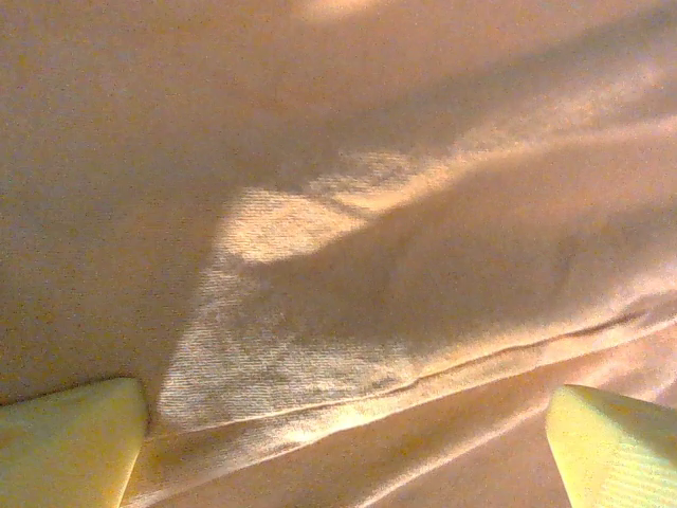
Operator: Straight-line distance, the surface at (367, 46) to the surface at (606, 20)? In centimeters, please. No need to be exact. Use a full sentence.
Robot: The surface at (367, 46) and the surface at (606, 20) are 7 centimeters apart.
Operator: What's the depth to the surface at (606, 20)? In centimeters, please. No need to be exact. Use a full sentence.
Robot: The range from the camera to the surface at (606, 20) is 11 centimeters.
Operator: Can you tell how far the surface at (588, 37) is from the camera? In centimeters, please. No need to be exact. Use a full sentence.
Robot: In this image, the depth of the surface at (588, 37) is roughly 11 centimeters.
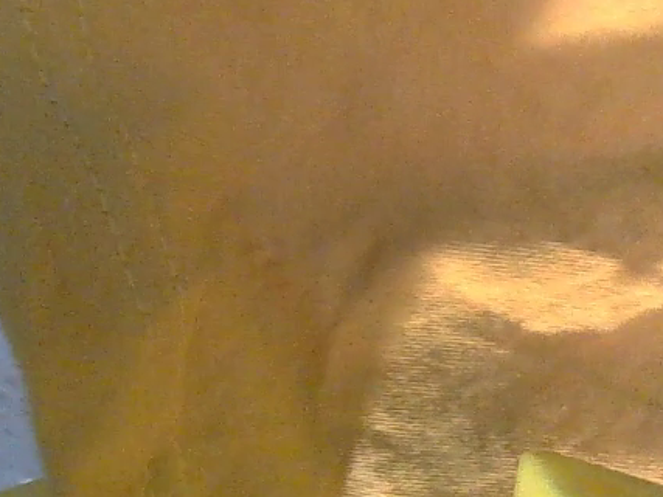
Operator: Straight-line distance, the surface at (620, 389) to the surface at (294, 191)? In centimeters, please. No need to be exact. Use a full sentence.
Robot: The surface at (620, 389) and the surface at (294, 191) are 7 centimeters apart.
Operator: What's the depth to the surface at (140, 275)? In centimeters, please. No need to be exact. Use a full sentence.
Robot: The range from the camera to the surface at (140, 275) is 9 centimeters.
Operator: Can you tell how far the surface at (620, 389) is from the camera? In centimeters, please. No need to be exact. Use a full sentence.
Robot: In this image, the depth of the surface at (620, 389) is roughly 11 centimeters.
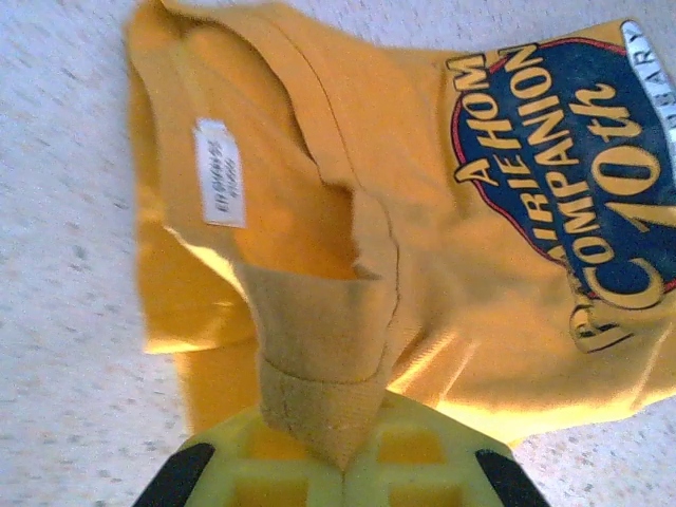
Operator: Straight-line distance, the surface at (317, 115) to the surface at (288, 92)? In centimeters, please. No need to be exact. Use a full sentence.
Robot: The surface at (317, 115) and the surface at (288, 92) are 2 centimeters apart.
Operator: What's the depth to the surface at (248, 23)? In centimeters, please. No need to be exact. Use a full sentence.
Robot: The range from the camera to the surface at (248, 23) is 20 centimeters.
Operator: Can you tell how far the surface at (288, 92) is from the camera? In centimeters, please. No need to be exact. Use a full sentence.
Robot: In this image, the depth of the surface at (288, 92) is roughly 20 centimeters.
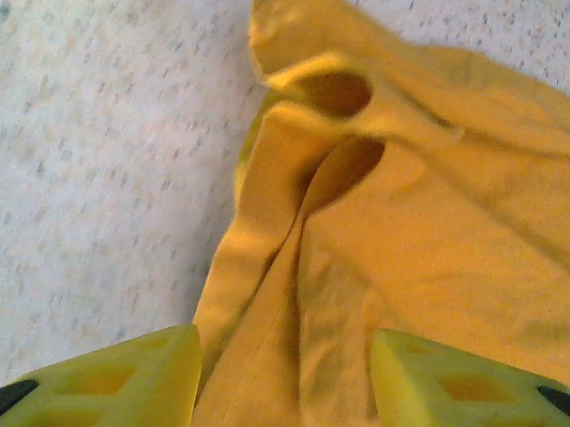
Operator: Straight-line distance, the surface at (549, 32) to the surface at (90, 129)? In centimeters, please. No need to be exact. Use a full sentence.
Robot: The surface at (549, 32) and the surface at (90, 129) are 26 centimeters apart.
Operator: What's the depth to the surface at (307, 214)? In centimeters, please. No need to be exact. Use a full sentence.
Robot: The range from the camera to the surface at (307, 214) is 15 centimeters.
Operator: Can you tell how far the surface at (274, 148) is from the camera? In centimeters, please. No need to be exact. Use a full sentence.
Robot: In this image, the depth of the surface at (274, 148) is roughly 14 centimeters.
